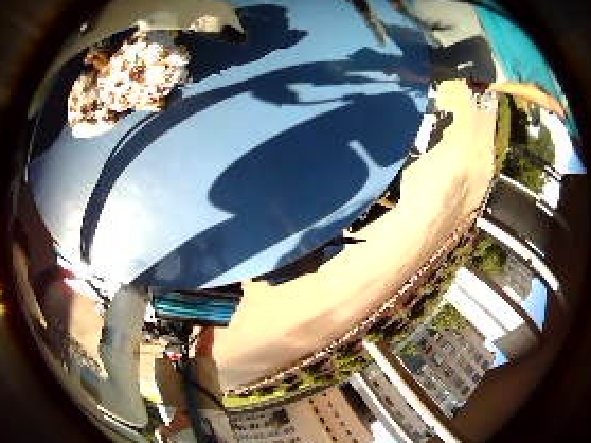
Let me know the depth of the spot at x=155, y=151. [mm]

It's about 147 mm away.

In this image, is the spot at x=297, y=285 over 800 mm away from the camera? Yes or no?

Yes

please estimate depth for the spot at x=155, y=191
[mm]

That's 170 mm.

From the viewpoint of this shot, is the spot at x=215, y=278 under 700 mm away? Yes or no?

Yes

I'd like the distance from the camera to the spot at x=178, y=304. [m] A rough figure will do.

Roughly 0.33 m.

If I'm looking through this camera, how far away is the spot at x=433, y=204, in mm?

2228 mm, roughly.

